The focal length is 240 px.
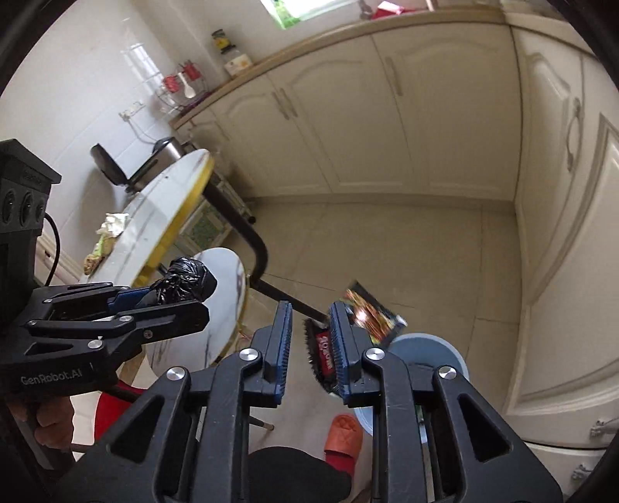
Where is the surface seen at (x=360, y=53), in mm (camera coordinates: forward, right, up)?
(526, 164, 587)

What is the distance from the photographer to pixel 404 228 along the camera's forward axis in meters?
0.930

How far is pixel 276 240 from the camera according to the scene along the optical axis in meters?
1.239

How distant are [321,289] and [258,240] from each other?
0.545 meters

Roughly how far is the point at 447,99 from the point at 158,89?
1544 mm

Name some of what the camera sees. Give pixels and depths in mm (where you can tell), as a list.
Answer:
- bin (430, 352): 479 mm
- dark red snack wrapper (371, 310)

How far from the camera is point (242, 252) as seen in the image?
1295 mm

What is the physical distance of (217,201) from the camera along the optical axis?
0.365 meters

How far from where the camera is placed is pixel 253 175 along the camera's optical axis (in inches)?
49.96

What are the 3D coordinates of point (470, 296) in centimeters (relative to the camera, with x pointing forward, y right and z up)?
(64.8, 54.6, -15.7)

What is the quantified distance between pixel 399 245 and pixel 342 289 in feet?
0.927

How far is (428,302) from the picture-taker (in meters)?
0.714

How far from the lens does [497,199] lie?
69.5cm

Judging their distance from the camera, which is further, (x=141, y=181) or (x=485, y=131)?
(x=141, y=181)

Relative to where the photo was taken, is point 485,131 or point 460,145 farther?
point 460,145

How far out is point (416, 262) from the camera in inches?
32.29

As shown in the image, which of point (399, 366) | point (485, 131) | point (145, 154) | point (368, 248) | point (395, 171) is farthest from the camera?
point (145, 154)

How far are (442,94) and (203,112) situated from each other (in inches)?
42.53
